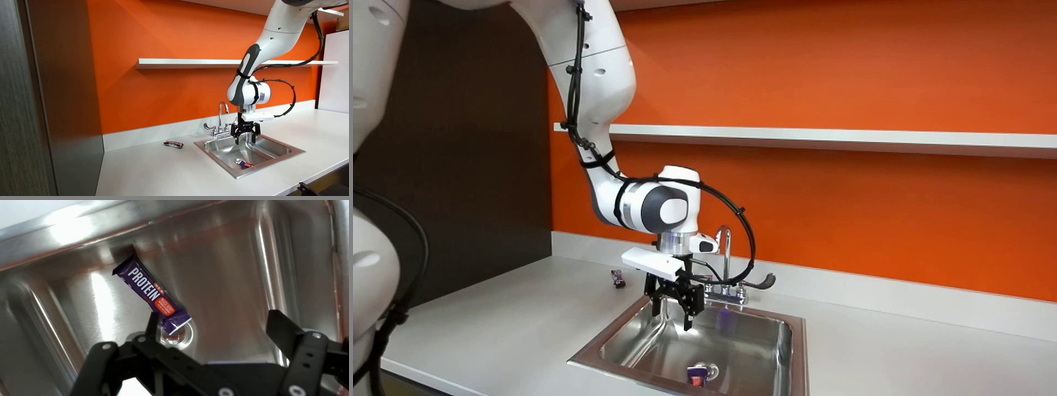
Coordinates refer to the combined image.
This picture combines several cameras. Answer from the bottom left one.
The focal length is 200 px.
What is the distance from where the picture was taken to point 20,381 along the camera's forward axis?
27.5cm

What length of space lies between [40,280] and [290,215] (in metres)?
0.360

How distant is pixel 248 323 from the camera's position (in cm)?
34.8

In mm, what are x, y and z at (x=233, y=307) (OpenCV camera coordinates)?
(98, 19, 339)

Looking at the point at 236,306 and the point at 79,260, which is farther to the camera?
the point at 236,306

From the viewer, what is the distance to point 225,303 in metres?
0.337

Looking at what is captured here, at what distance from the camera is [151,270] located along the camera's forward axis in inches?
12.56

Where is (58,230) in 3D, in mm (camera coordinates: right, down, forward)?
(-114, -63, 193)

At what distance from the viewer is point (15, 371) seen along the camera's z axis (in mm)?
273

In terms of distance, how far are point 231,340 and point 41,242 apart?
1.025 feet

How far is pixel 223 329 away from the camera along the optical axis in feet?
1.154

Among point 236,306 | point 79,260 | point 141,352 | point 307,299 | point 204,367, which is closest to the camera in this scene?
point 204,367

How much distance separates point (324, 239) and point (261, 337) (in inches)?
7.73

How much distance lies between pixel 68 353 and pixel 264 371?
339mm

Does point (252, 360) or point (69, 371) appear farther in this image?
point (252, 360)

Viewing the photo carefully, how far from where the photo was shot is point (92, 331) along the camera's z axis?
0.349 meters

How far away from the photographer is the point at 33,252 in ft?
0.655
